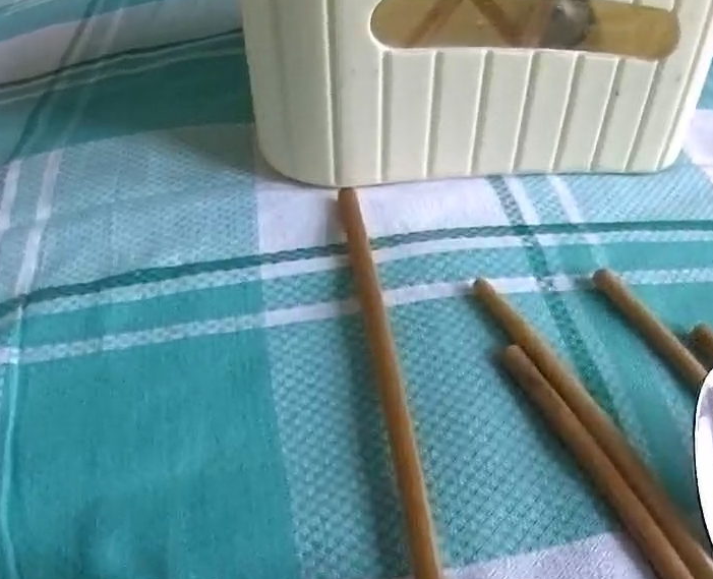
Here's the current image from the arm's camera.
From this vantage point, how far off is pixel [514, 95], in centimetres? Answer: 18.5 centimetres.
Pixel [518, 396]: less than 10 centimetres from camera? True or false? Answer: False.
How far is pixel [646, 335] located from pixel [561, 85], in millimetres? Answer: 81 millimetres.
